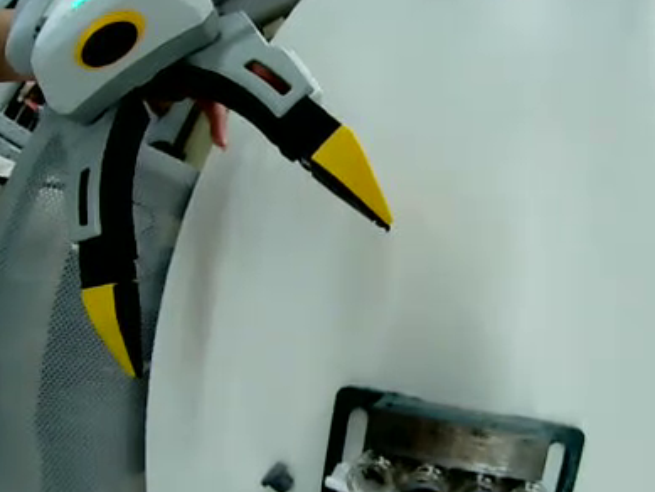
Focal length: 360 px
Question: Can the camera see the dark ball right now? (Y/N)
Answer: N.

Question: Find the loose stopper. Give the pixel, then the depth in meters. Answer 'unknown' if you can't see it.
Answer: <276, 477>, 0.175 metres

